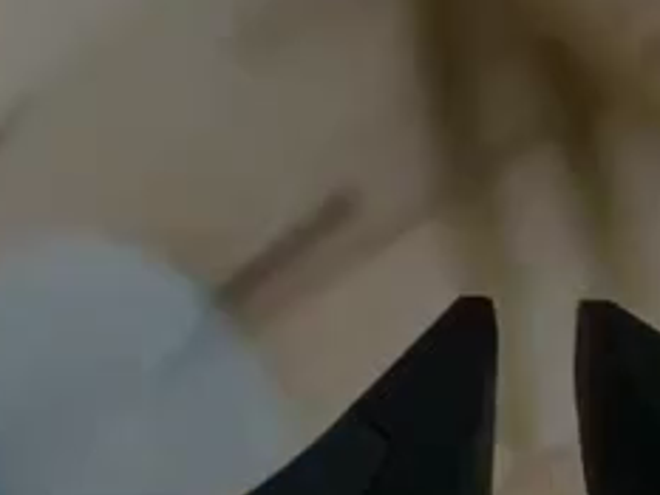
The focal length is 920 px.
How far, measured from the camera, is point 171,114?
0.134 m

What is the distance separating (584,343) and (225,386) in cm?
6.8

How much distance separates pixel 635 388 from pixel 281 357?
0.074 m

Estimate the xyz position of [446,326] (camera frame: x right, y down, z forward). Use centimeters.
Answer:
(1.2, 0.8, 9.6)

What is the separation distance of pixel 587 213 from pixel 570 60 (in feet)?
0.072

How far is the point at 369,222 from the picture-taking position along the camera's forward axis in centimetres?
13.4

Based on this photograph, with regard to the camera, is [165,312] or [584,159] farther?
[165,312]

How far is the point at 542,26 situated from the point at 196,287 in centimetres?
6.4

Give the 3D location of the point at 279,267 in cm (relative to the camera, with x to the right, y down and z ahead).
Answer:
(-0.7, 0.3, 13.9)

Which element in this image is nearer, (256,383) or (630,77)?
(630,77)

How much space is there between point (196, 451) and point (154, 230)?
37 millimetres

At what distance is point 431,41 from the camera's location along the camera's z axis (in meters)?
0.123

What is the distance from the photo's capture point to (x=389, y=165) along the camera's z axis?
13.0cm

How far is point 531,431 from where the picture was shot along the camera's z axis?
14.1cm

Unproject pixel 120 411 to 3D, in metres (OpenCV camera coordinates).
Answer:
(-0.032, 0.026, 0.153)

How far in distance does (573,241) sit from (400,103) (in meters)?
0.032

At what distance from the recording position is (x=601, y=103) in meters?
0.122

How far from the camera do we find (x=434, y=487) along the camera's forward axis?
2.49 inches

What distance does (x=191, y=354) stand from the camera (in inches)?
5.78

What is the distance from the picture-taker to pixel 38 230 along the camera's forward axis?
0.473 feet

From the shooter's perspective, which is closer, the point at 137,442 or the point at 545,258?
the point at 545,258
